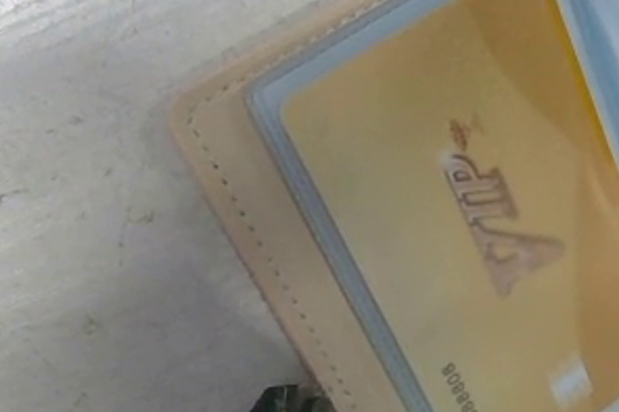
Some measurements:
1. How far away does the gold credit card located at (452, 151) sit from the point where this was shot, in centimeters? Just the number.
14.5
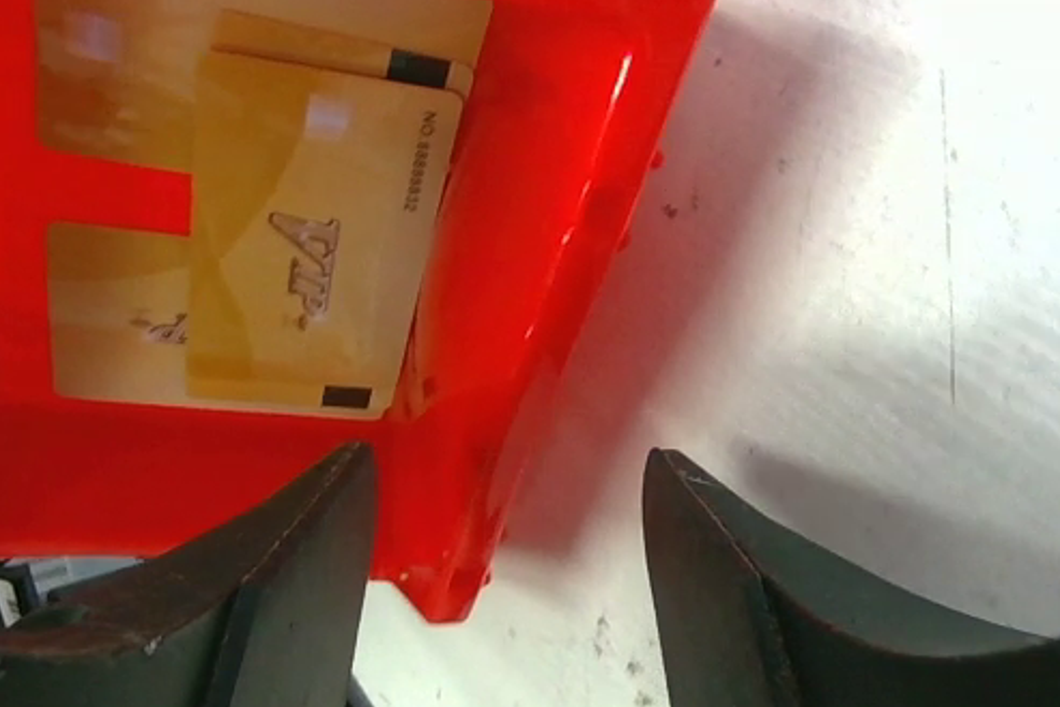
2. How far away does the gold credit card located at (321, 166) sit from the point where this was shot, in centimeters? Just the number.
16.7
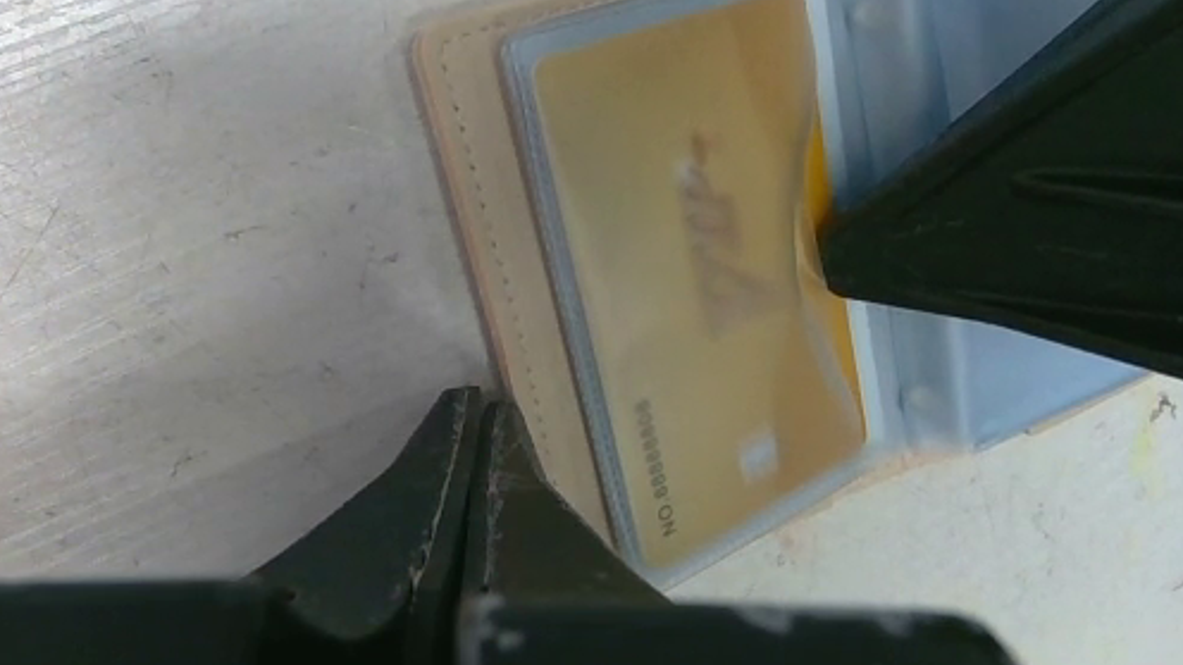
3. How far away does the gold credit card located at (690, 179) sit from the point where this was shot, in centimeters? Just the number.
15.3
